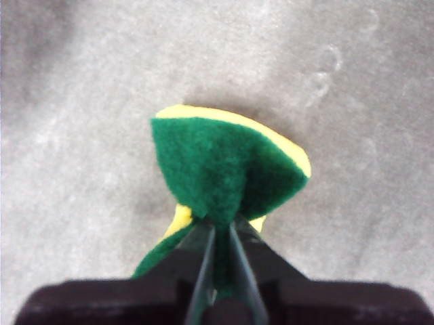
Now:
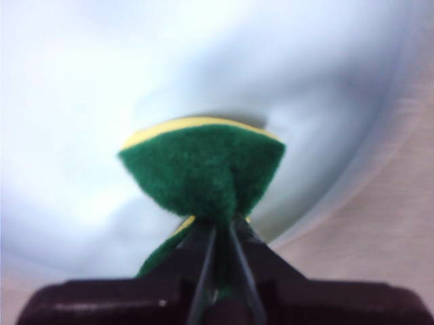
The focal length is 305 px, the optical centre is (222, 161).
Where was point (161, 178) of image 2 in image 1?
moved
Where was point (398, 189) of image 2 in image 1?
[353, 217]
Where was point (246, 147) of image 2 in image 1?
moved
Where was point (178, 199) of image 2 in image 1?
moved
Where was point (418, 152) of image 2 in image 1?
[371, 151]
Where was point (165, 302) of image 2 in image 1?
on the gripper
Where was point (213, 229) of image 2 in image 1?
on the gripper
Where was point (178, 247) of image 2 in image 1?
on the gripper
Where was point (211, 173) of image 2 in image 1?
moved
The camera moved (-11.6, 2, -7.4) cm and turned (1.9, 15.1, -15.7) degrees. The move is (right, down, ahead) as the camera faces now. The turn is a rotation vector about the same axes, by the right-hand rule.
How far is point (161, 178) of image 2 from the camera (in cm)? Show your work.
In image 1: it moved, so can't triangulate
Estimated depth: about 14.3 cm
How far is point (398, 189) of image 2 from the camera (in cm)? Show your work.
In image 1: (353, 217)
Lens distortion: small
With the camera's turn undone = (353, 217) rotated by (-1.9, -15.1, 15.7) degrees = (248, 244)
Disparity in x = 248 - 398 = -150 px
Pixels from centre = 248 - 222 = 26 px
Depth = (focal length * move right - pixels from centre * move ahead) / disparity = (305 * (-11.6) - 26 * (-7.4)) / (-150) = (-3538 - (-192.4)) / (-150) = -3345.6 / (-150) = 22.3 cm
